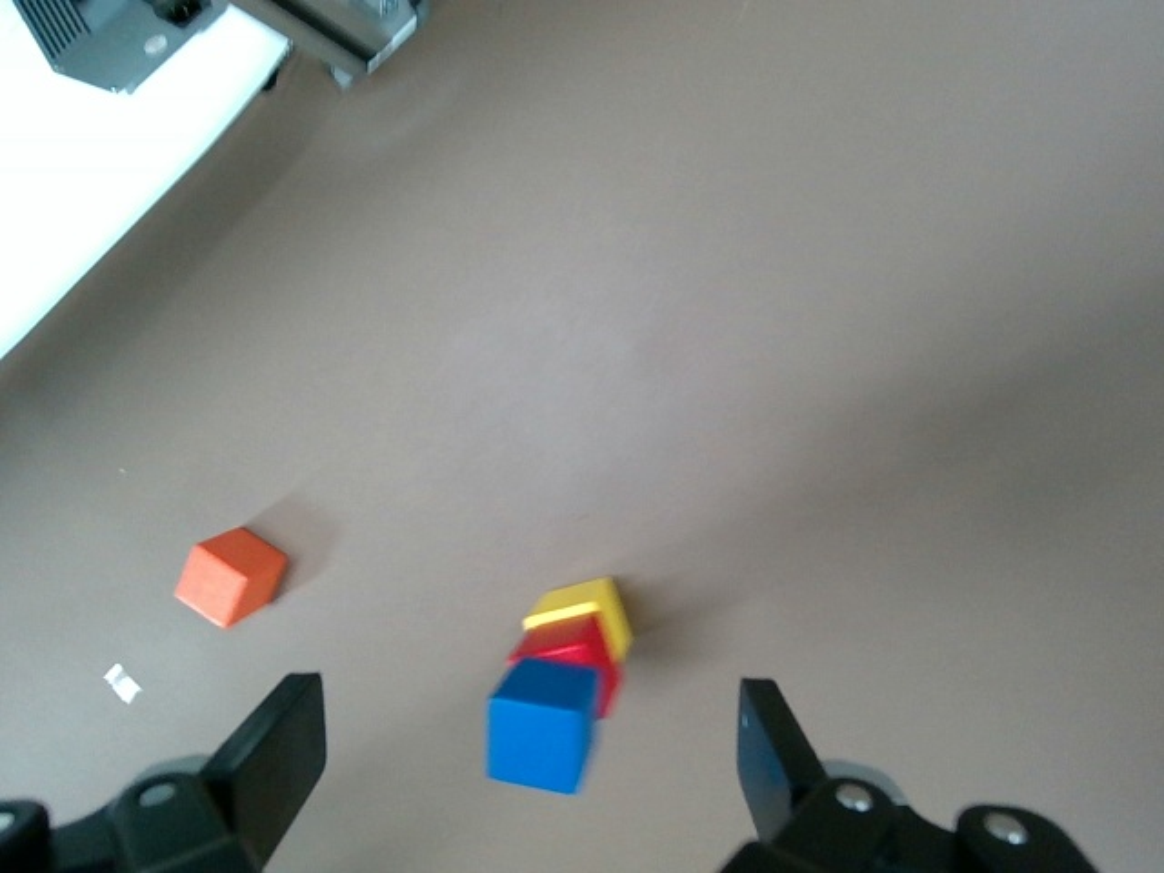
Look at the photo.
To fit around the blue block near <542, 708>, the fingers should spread 5.6 cm.
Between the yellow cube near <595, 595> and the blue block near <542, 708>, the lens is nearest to the blue block.
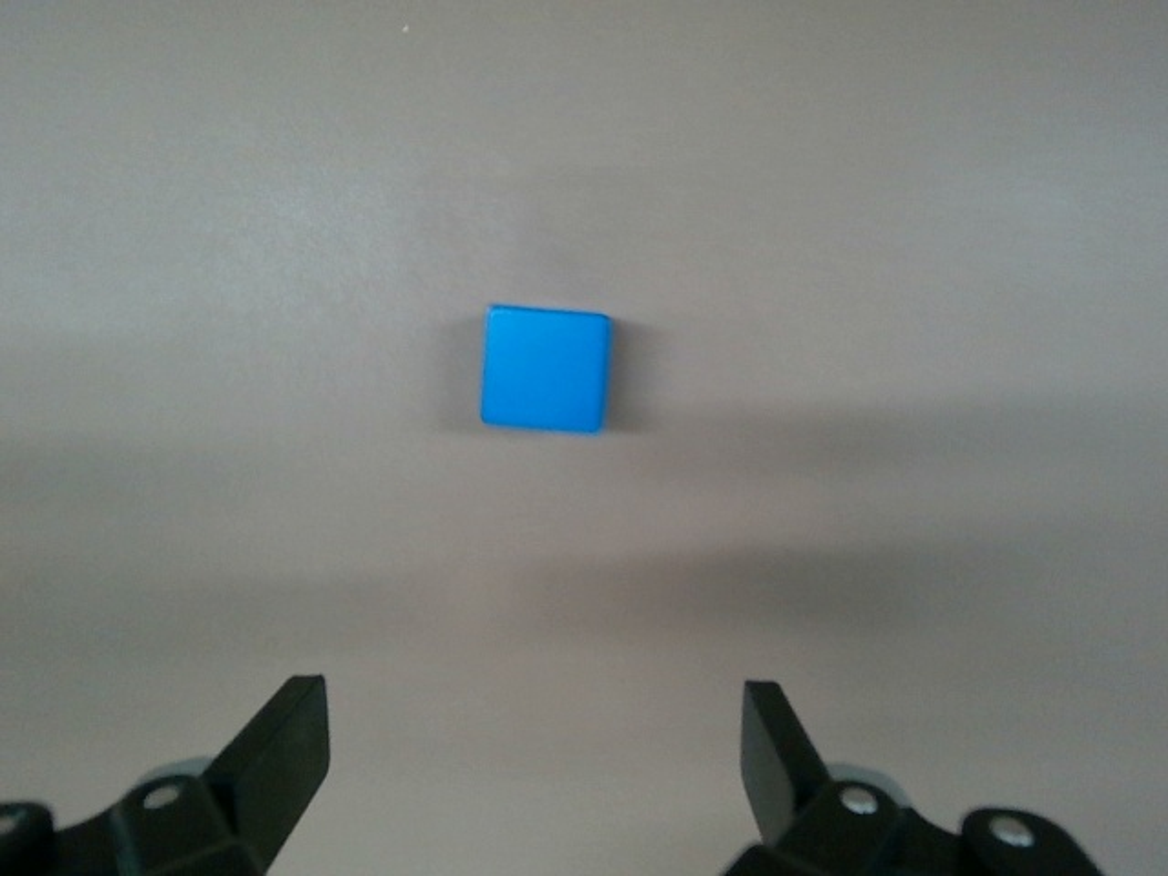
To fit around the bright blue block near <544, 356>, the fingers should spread 4.9 cm.
